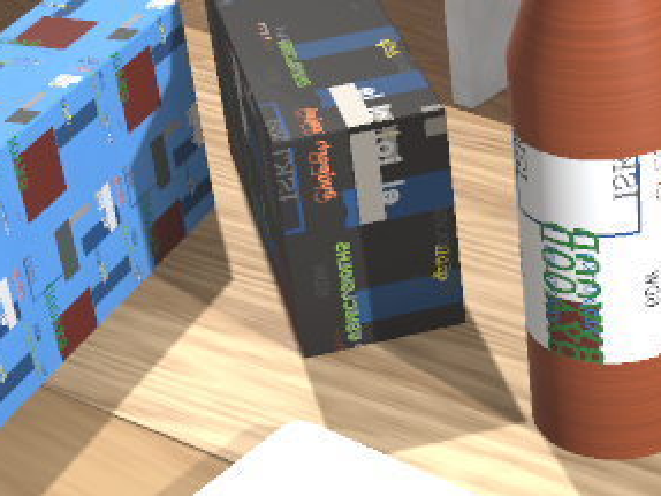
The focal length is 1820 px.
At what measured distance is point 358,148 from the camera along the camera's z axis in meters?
0.642

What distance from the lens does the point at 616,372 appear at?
590 millimetres

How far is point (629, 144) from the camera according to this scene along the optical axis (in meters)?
0.546

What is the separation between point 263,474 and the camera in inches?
23.86

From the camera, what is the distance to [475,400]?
647 millimetres

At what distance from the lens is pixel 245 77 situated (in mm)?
683
